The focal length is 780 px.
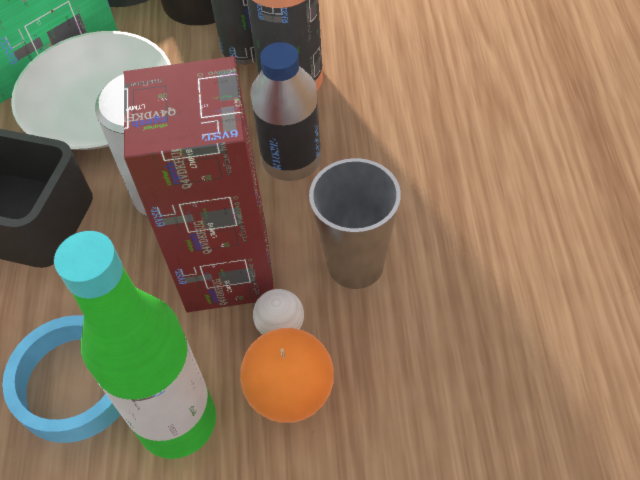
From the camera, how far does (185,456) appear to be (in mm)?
566

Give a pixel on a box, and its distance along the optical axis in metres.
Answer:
(198,180), 0.493 metres

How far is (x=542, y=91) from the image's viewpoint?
0.75 meters

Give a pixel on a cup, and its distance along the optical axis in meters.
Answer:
(355, 206), 0.622 meters

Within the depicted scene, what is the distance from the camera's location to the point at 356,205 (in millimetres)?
621

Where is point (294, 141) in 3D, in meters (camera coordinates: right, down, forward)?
(-0.022, -0.083, 0.656)

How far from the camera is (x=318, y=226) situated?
573 millimetres

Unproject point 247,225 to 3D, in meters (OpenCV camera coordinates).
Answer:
(-0.051, -0.010, 0.541)

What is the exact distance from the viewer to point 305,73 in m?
0.63

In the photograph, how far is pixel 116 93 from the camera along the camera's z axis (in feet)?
1.97

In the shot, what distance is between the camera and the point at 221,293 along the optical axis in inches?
24.13

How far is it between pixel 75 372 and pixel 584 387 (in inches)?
15.36

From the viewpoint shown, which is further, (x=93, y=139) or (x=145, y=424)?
(x=93, y=139)

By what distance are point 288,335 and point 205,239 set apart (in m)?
0.09

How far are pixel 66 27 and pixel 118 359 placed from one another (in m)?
0.45

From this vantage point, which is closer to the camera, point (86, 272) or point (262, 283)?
point (86, 272)

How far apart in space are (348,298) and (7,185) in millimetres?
333

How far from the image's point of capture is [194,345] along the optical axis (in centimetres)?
61.5

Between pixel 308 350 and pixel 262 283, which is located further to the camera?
pixel 262 283
